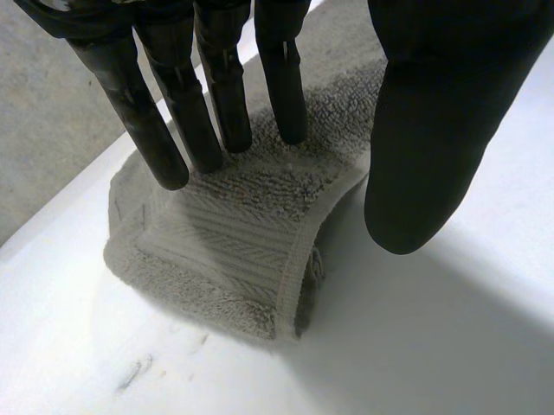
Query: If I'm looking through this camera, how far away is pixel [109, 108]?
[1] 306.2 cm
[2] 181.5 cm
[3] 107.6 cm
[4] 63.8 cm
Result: 4
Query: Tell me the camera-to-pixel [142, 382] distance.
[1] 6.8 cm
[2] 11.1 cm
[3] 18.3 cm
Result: 3
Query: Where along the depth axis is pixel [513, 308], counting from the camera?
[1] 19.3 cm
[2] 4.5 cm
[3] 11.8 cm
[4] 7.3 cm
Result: 3
